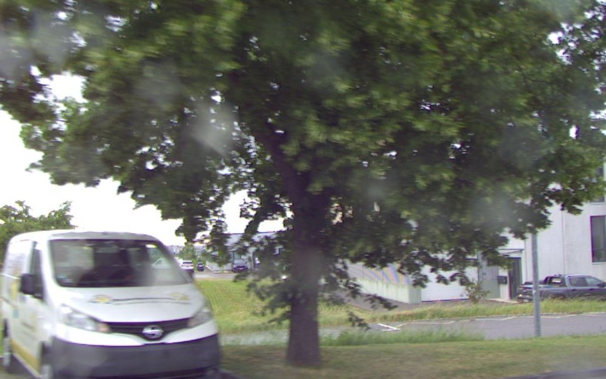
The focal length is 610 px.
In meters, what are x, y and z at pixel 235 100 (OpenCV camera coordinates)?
(-0.64, -0.79, 5.75)

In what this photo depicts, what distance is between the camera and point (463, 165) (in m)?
8.05

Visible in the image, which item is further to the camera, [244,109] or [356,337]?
[356,337]

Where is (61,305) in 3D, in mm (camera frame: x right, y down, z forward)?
(-2221, 1012, 5355)

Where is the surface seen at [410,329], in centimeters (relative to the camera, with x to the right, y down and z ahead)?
(215, 274, 1262)

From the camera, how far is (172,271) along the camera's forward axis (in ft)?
21.0

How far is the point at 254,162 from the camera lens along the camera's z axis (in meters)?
11.1

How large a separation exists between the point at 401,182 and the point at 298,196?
2051 millimetres

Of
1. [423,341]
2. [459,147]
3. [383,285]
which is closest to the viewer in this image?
[459,147]

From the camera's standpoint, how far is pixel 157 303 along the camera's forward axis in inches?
223

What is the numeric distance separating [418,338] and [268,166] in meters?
5.65

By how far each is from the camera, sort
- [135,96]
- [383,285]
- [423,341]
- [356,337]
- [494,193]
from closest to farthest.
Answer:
1. [135,96]
2. [494,193]
3. [423,341]
4. [356,337]
5. [383,285]

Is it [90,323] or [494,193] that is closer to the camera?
[90,323]

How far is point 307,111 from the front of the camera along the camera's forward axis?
5.39 m

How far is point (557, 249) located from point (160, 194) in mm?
36731

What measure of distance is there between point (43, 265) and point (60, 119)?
411 centimetres

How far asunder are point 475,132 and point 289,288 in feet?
9.65

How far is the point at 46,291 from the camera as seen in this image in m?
5.57

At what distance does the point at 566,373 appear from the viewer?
8.17 m

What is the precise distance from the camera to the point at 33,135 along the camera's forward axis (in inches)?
354

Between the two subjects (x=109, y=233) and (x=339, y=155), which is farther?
(x=109, y=233)

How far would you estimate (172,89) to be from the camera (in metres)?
4.73

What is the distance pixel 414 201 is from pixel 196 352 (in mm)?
2534
